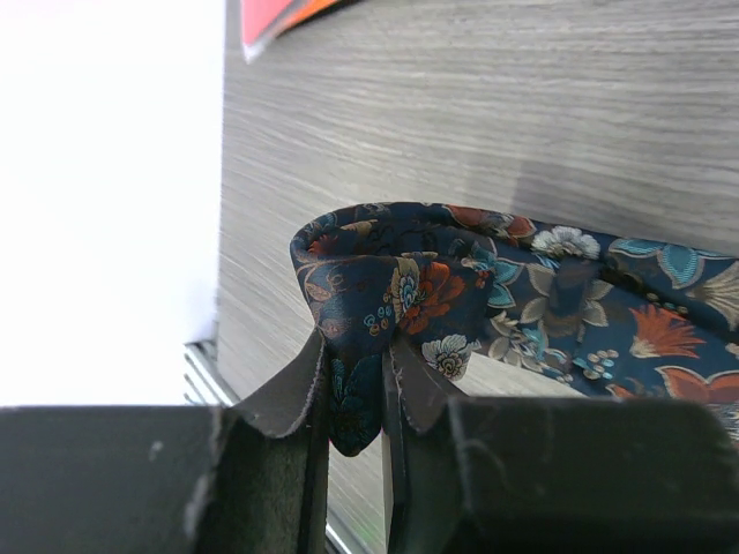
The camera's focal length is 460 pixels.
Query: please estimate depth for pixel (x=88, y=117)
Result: The camera is 0.387 meters from pixel (x=88, y=117).
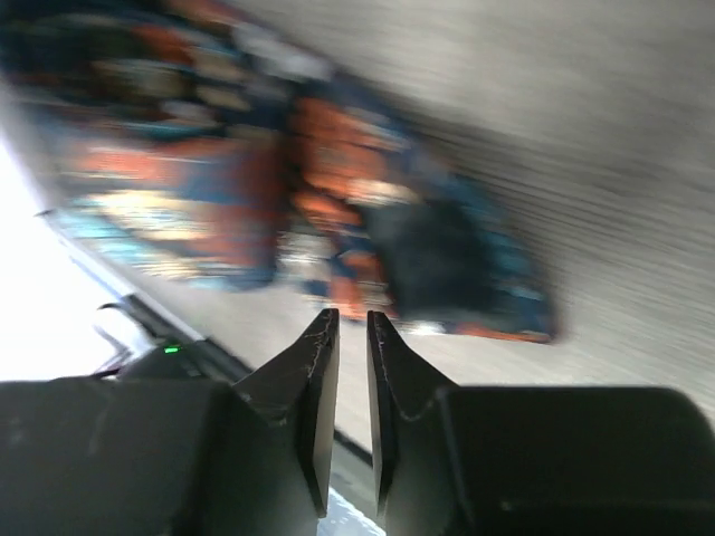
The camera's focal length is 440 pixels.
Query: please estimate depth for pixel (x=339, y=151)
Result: The camera is 0.120 meters from pixel (x=339, y=151).
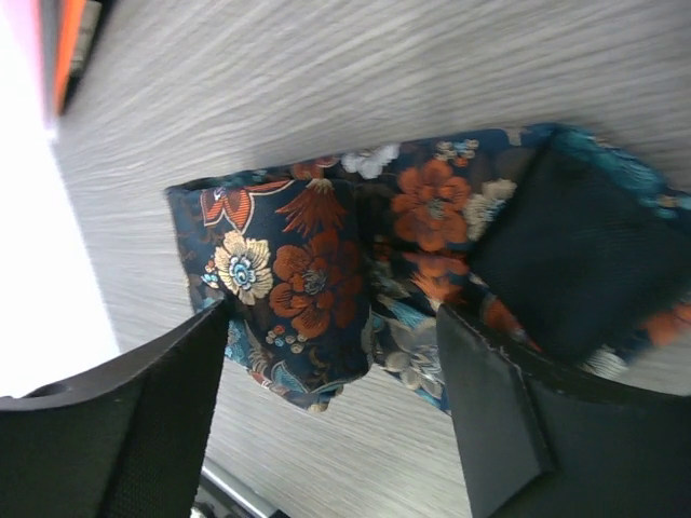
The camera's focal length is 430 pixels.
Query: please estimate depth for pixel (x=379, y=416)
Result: The camera is 0.202 meters from pixel (x=379, y=416).
